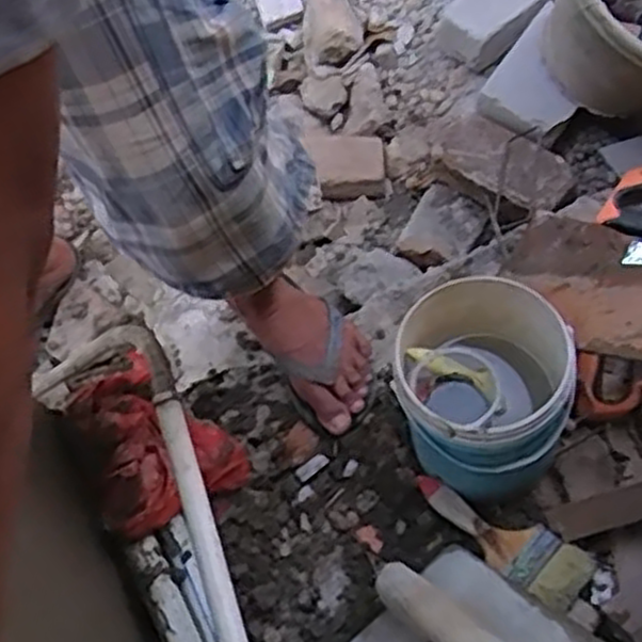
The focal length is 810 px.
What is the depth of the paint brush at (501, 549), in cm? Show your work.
Opposite edges: (416, 479), (585, 588)
Actual size across the line of sight ≈ 21.3 cm
Size in the image = √((585 − 416)² + (588 − 479)²) = 201 px
Distance from the camera = focal length × actual size / size in the image = 810 × 21.3 / 201 = 85.8 cm
